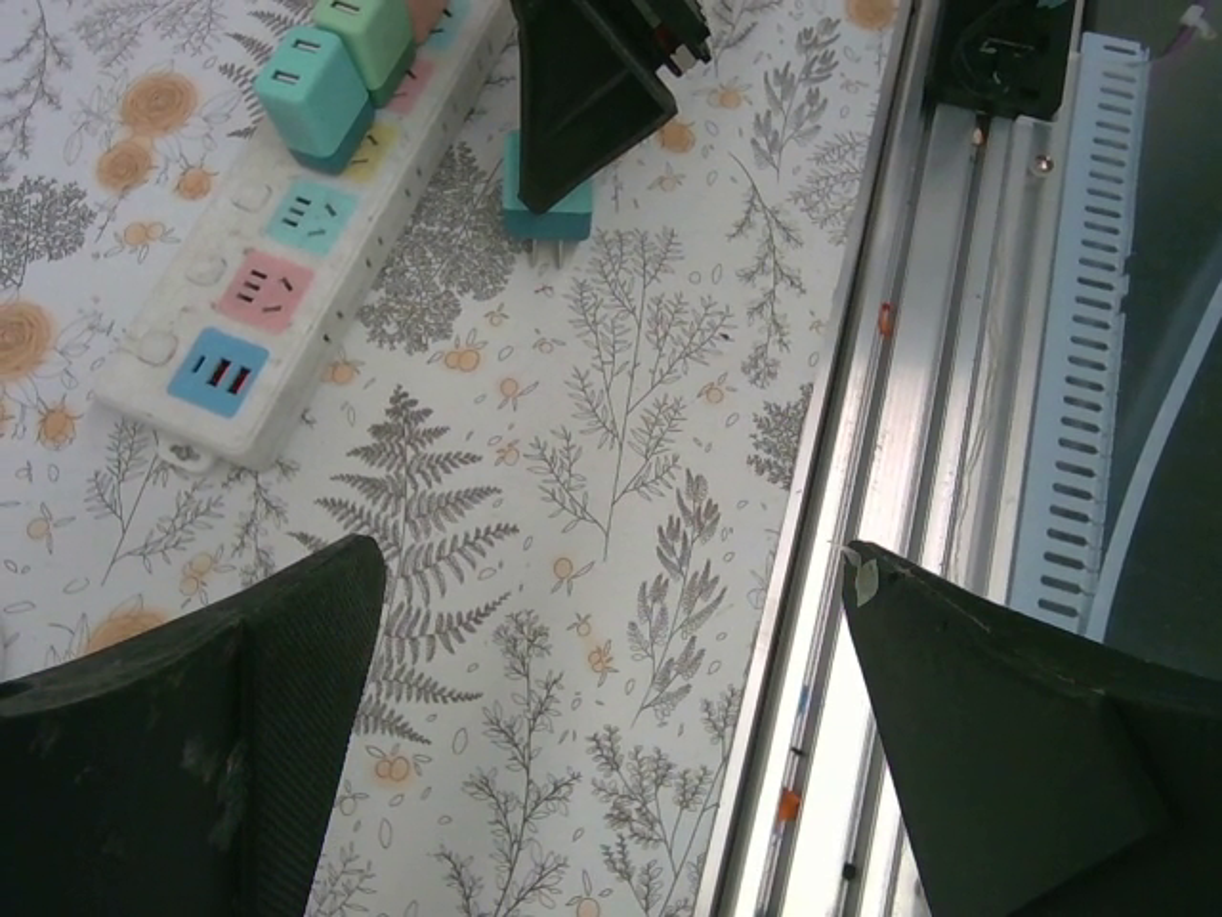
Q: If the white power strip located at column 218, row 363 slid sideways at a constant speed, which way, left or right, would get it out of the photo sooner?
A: Left.
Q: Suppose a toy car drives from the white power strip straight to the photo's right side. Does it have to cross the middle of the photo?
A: Yes.
